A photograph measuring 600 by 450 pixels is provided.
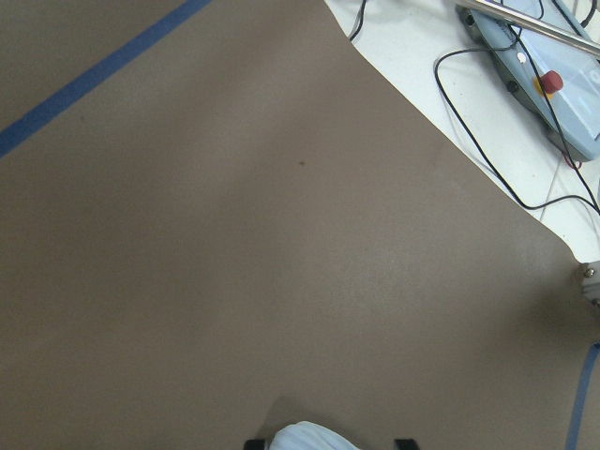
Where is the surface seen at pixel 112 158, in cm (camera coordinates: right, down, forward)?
(-10.1, -3.7, 23.3)

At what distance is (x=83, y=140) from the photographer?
0.753 feet

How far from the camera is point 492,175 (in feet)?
1.766

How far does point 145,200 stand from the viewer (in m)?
0.234

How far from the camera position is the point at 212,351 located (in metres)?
0.226

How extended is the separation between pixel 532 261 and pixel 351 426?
21.3 cm

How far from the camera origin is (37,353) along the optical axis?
193 millimetres

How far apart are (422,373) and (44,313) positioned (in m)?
0.216

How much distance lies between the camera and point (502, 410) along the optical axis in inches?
11.61

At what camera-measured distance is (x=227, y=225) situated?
25.0cm

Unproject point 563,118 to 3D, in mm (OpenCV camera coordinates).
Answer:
(355, -147, 586)

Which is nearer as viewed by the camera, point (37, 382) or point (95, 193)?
point (37, 382)

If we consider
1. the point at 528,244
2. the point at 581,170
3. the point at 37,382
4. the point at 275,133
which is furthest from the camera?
the point at 581,170

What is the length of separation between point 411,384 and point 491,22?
20.85 inches

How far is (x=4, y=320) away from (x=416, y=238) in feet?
0.807

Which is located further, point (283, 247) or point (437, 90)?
point (437, 90)

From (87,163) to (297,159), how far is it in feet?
0.408

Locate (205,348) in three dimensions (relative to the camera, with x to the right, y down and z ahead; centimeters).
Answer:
(-4.9, 6.2, 22.4)

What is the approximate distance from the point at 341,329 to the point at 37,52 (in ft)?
0.752

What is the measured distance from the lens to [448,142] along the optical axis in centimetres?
35.6

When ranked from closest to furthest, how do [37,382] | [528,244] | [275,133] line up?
1. [37,382]
2. [275,133]
3. [528,244]

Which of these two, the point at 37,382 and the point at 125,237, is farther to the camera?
the point at 125,237

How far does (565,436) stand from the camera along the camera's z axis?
314 millimetres
